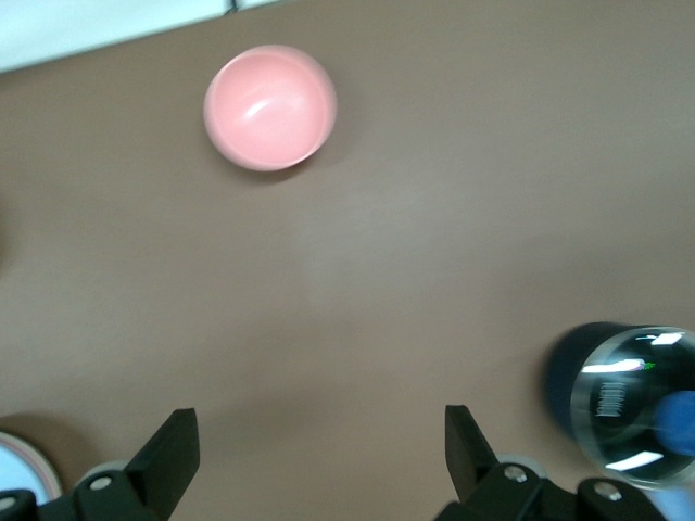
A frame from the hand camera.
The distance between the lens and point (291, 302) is 508 mm.
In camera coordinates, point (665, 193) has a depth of 539 mm.
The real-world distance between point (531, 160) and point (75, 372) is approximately 611 mm.
